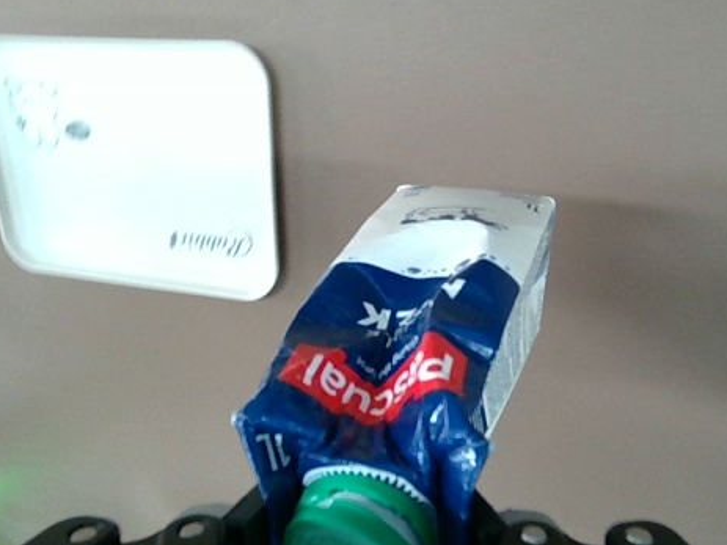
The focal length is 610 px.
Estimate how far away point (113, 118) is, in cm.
53.6
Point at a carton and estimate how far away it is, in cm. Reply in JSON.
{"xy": [412, 354], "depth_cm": 14.5}
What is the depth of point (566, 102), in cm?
43.0
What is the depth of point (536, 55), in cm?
42.6
